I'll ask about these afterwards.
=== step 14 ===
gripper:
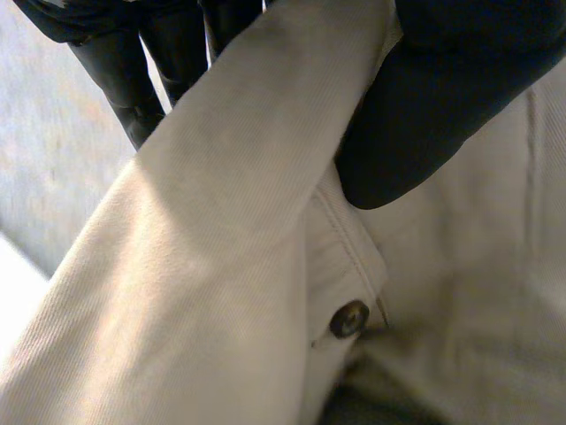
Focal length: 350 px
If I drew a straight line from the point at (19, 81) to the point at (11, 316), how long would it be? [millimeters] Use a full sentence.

Between the point at (19, 81) and the point at (11, 316), the distance is 353mm.

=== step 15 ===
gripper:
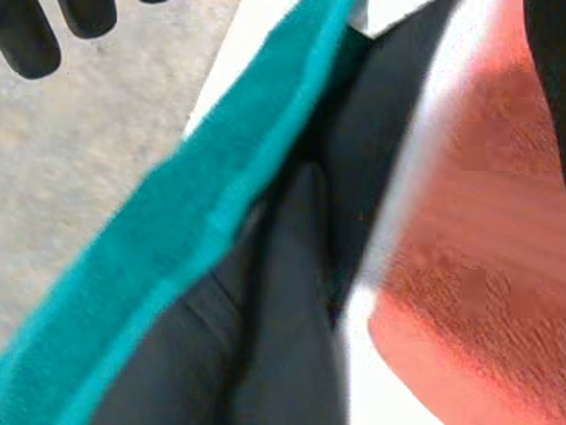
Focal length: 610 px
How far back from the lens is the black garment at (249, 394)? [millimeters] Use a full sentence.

The scene depth at the black garment at (249, 394) is 216mm.

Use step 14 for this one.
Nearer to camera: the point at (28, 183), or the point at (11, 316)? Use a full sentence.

Comparing how far the point at (28, 183) and the point at (11, 316) are from the camera, the nearer is the point at (11, 316).

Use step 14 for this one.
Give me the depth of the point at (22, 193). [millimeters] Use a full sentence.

The camera is separated from the point at (22, 193) by 509mm.

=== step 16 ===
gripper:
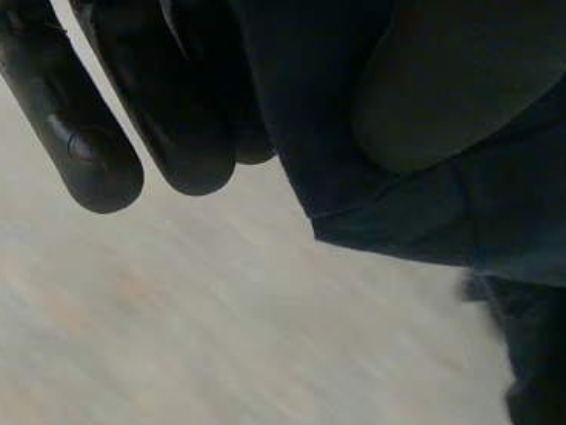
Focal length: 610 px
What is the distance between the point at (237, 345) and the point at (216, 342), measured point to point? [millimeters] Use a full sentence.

distance from the point at (237, 345) to the point at (216, 342) is roughly 20mm

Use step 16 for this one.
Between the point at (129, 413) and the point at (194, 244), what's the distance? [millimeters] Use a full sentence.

The actual distance between the point at (129, 413) and the point at (194, 244) is close to 162mm.

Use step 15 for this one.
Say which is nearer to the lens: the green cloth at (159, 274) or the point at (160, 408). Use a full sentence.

Measured from the camera, the closer of the green cloth at (159, 274) and the point at (160, 408) is the point at (160, 408).

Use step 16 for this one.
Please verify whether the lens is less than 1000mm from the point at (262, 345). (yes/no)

yes

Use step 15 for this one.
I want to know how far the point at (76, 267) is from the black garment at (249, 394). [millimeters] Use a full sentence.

The direct distance between the point at (76, 267) and the black garment at (249, 394) works out to 113mm.

